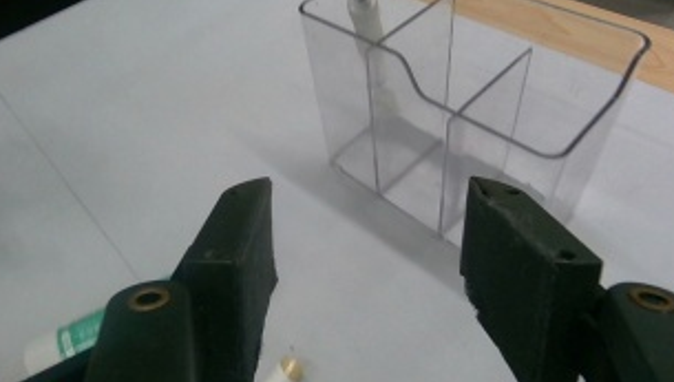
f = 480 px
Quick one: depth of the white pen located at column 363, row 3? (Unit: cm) Roughly 17.3 cm from the viewpoint.
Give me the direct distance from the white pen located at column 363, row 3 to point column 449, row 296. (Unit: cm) About 13.5 cm.
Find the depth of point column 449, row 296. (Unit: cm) I'd say 22.4 cm.
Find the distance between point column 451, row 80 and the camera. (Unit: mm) Somewhere near 253 mm.
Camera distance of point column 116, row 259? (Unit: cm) Somewhere near 26.0 cm.
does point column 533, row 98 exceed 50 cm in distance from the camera no
